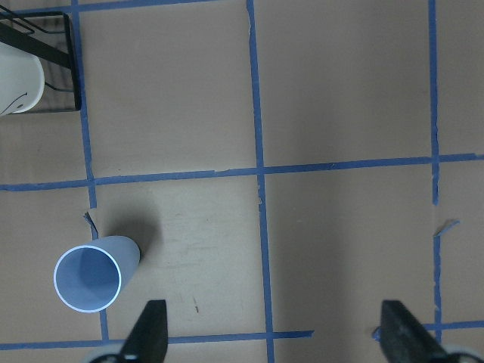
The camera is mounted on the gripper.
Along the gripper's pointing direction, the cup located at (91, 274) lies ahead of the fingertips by 297mm.
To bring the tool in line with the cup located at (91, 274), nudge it left.
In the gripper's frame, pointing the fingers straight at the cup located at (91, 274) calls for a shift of 218mm left and 99mm down.
